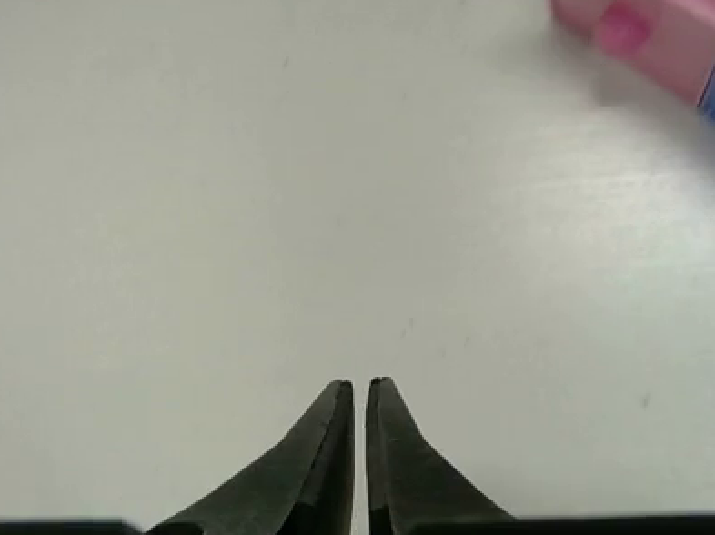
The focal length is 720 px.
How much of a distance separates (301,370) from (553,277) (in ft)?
0.39

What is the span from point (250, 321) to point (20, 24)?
0.21 m

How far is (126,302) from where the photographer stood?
1.180 ft

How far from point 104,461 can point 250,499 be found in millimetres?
298

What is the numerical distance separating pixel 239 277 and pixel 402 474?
25.9 cm

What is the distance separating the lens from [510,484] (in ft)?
0.96

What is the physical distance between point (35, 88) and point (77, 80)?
0.03 m

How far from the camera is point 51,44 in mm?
393

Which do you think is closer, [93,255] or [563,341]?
[563,341]

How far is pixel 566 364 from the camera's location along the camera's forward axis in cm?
29.1

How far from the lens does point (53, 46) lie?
39.2cm

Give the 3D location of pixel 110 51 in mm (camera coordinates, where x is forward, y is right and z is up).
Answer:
(380, -127, 111)

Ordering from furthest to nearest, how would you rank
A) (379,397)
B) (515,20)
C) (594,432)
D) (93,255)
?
(93,255) > (515,20) > (594,432) > (379,397)

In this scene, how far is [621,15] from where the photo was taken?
26.7cm

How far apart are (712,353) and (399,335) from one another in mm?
128

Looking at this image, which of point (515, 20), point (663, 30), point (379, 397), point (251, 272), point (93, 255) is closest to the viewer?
point (379, 397)

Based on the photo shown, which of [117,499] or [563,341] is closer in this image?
[563,341]

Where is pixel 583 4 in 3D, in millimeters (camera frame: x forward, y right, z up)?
(283, 89, 103)

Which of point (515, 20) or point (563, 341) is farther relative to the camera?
point (515, 20)

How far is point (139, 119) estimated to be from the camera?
0.37 meters

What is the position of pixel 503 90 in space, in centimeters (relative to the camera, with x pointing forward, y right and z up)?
(31.4, 6.3, 7.7)

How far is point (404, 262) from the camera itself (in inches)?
12.51

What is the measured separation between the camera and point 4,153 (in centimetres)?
39.4
